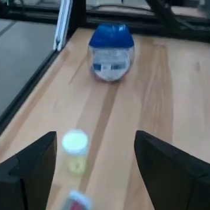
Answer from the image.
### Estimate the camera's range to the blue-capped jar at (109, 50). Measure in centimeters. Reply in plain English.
The camera is separated from the blue-capped jar at (109, 50) by 29.2 centimeters.

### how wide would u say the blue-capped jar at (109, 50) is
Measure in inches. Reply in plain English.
The estimated width of the blue-capped jar at (109, 50) is 2.6 inches.

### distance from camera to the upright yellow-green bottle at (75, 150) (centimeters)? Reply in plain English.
The upright yellow-green bottle at (75, 150) is at a depth of 18.5 centimeters.

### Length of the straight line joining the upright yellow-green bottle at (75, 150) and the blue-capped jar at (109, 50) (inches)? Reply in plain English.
From the upright yellow-green bottle at (75, 150) to the blue-capped jar at (109, 50) it is 6.9 inches.

